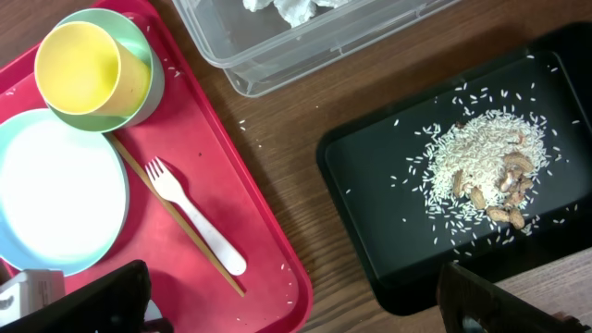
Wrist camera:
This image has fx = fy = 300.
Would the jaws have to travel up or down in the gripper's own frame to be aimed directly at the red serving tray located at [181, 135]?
down
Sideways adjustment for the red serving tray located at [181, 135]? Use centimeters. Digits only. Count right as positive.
-12.3
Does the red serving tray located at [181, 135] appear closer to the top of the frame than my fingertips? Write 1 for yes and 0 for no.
1
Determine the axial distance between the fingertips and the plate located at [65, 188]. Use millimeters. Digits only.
224
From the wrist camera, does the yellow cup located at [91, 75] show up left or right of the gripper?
left
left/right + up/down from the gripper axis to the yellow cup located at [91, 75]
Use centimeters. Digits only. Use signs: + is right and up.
-18.3, 3.4
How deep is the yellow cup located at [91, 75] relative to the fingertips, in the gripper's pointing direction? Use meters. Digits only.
0.203
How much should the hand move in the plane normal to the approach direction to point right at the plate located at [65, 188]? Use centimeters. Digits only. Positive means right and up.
-26.2, -9.3
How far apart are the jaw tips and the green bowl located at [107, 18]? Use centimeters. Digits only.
31.2
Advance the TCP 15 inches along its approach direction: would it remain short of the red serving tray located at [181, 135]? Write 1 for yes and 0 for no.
0
